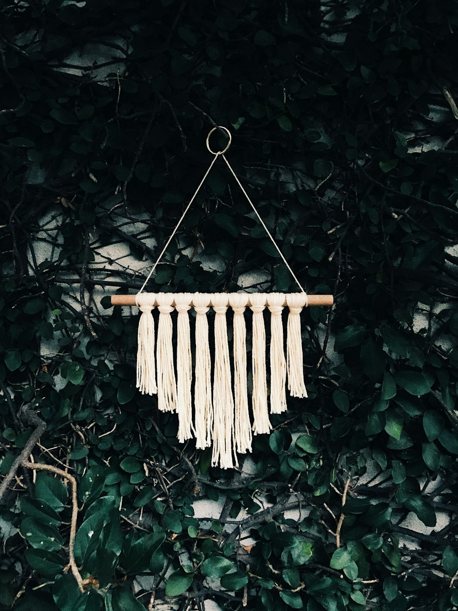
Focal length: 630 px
In the real world, how wide is the green leaf @ (x=41, y=535)?
Answer:
0.034 m
In the real world, how wide is the ivy leaf @ (x=45, y=561)?
Answer:
0.031 m
Please tell me how long the wooden dowel rod is.
Answer:
0.307 m
Estimate the camera's range to the green leaf @ (x=41, y=535).
Answer:
0.851 m
Measure the green leaf @ (x=41, y=535) to the ivy leaf @ (x=45, y=561), straight line.
Answer:
0.034 m
